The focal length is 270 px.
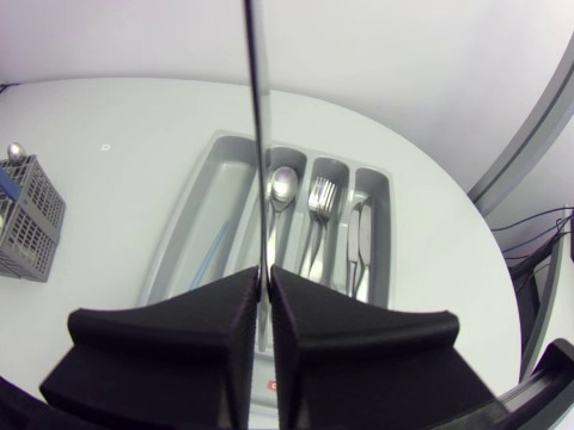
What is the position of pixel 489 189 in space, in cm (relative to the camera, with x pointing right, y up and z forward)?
(43.1, 4.7, 45.8)

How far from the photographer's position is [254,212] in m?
0.353

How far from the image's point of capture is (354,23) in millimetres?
444

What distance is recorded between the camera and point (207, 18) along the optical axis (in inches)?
18.01

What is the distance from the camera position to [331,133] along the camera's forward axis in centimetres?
52.5

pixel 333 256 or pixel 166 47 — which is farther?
pixel 166 47

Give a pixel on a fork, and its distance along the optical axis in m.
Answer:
[317,196], 0.408 m

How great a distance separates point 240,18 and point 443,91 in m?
0.496

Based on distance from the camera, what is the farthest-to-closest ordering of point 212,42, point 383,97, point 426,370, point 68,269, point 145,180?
point 383,97 > point 212,42 > point 145,180 > point 68,269 > point 426,370

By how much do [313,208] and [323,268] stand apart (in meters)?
0.092

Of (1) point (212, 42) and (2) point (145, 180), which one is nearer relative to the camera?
(2) point (145, 180)

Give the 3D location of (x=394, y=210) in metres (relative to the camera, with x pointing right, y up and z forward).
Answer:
(0.152, 0.005, 0.365)

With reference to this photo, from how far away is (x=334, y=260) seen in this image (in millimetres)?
346

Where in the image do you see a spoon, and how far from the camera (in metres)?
(281, 185), 0.402 metres

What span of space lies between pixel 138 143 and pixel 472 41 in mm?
740

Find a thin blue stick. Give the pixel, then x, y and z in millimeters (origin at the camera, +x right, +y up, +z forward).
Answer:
[209,252], at (-101, -51, 348)

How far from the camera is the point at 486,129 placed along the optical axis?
584 millimetres

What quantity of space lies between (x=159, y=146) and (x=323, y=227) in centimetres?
32.0

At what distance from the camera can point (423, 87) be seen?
53.7cm

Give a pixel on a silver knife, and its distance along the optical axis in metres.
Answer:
(353,244), 0.385 metres

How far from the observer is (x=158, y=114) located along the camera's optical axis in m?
0.492
